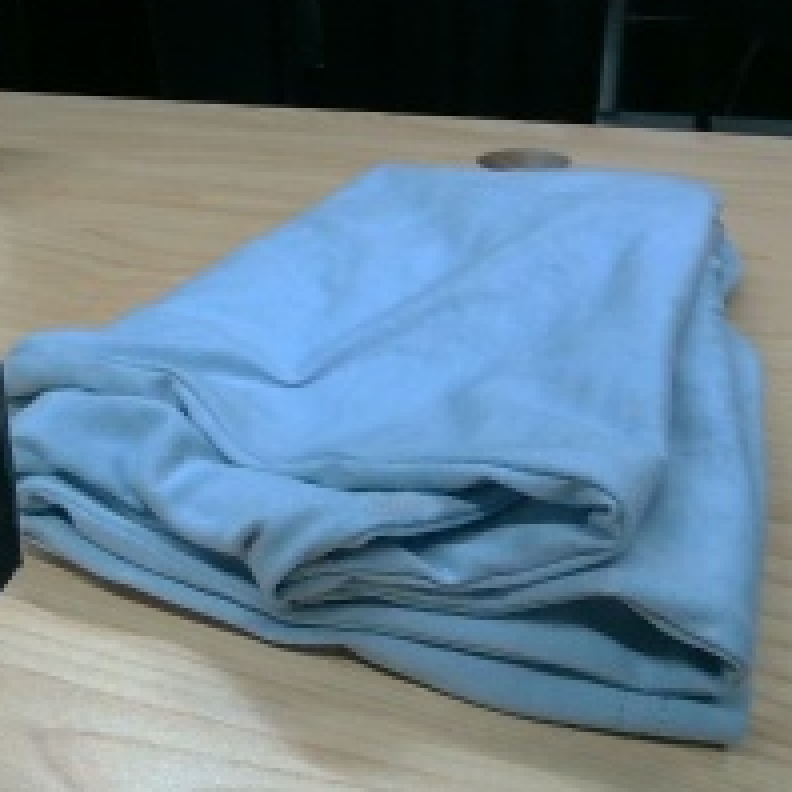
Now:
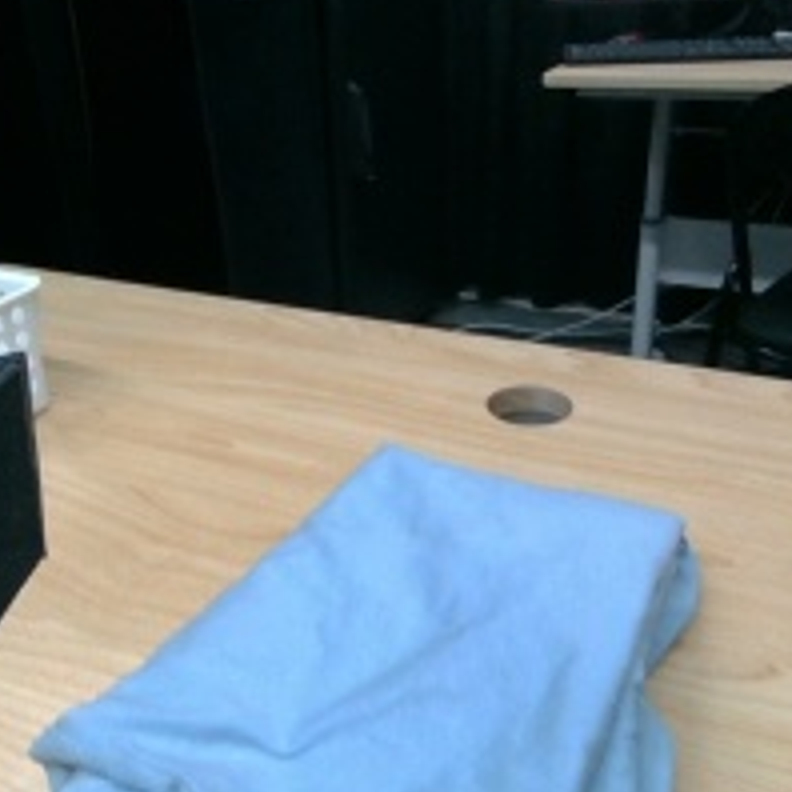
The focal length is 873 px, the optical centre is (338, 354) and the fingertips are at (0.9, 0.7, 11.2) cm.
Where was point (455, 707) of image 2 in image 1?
[501, 306]
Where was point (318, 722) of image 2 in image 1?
[331, 347]
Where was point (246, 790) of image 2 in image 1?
[253, 405]
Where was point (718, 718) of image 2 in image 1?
[779, 365]
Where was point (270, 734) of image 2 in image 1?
[274, 365]
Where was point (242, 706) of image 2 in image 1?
[238, 341]
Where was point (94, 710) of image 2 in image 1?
[58, 335]
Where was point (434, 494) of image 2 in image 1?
[440, 181]
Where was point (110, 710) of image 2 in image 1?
[78, 336]
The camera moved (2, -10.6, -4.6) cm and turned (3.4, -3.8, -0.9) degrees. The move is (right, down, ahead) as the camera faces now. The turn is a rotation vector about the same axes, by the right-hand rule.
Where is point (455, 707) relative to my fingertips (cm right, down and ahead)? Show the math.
Match in image 1: (501, 306)
Lens distortion: small
With the camera's turn undone = (501, 306) rotated by (-3.4, 3.8, 0.9) degrees = (562, 361)
Shift in y = 361 − 707 = -346 px
Pixels from centre = 361 − 354 = 7 px
Depth = (focal length × move down − pixels from centre × move ahead) / shift = (873 × (-10.6) − 7 × (-4.6)) / (-346) = (-9253.8 − (-32.2)) / (-346) = -9221.6 / (-346) = 26.7 cm
Right of the camera = (x − centre x) × depth / focal length = (455 − 338) × 26.7 / 873 = 3.6 cm
Down from the camera = (y − centre y) × depth / focal length = (707 − 354) × 26.7 / 873 = 10.8 cm
Offset = (right, down, depth) − fingertips = (3.6, 10.8, 26.7) − (0.9, 0.7, 11.2) = (2.7, 10.1, 15.5) cm
Is that point where the fingertips would close? no
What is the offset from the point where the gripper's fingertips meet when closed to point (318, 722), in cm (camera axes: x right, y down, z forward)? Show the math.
Match in image 1: (331, 347)
Lens distortion: small
With the camera's turn undone = (331, 347) rotated by (-3.4, 3.8, 0.9) degrees = (389, 399)
Shift in y = 399 − 722 = -323 px
Pixels from centre = 399 − 354 = 45 px
Depth = (focal length × move down − pixels from centre × move ahead) / shift = (873 × (-10.6) − 45 × (-4.6)) / (-323) = (-9253.8 − (-207)) / (-323) = -9046.8 / (-323) = 28.0 cm
Right of the camera = (x − centre x) × depth / focal length = (318 − 338) × 28.0 / 873 = -0.6 cm
Down from the camera = (y − centre y) × depth / focal length = (722 − 354) × 28.0 / 873 = 11.8 cm
Offset = (right, down, depth) − fingertips = (-0.6, 11.8, 28.0) − (0.9, 0.7, 11.2) = (-1.5, 11.1, 16.8) cm
Is that point where the fingertips would close? no
